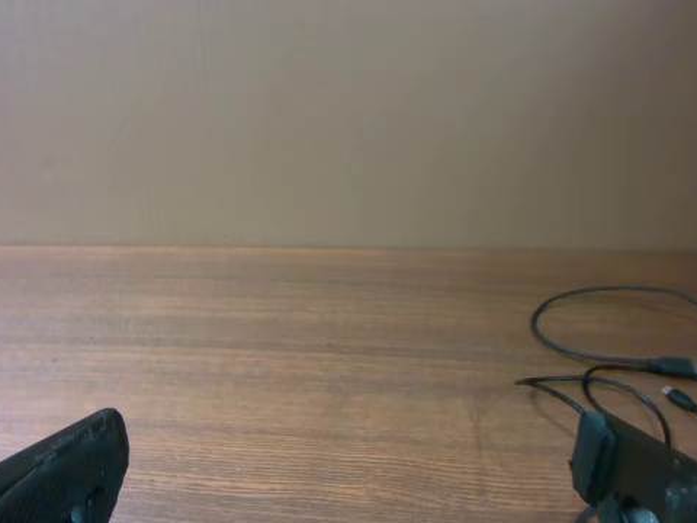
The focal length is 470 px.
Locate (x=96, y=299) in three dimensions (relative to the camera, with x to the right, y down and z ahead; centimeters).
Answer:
(-27.9, 4.3, 52.6)

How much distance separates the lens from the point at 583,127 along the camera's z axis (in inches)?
21.55

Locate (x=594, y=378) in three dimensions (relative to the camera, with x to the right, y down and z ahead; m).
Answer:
(0.203, 0.096, 0.382)

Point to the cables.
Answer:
(667, 369)

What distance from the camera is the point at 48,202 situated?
650mm

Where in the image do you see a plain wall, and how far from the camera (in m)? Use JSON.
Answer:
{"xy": [333, 118], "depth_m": 0.568}

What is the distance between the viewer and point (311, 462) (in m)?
0.316

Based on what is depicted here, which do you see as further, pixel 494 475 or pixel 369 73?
pixel 369 73

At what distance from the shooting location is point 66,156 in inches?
24.37

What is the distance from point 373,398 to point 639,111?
0.456 meters

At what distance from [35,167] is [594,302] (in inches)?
27.95

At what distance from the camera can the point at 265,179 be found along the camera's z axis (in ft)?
2.002

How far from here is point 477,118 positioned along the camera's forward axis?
1.816 feet

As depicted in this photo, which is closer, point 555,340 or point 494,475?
point 494,475

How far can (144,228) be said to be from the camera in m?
0.656

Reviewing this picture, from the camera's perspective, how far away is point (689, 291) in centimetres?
50.5

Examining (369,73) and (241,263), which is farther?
(241,263)

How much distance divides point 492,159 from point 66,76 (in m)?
0.530

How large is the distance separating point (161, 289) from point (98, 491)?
1.600ft
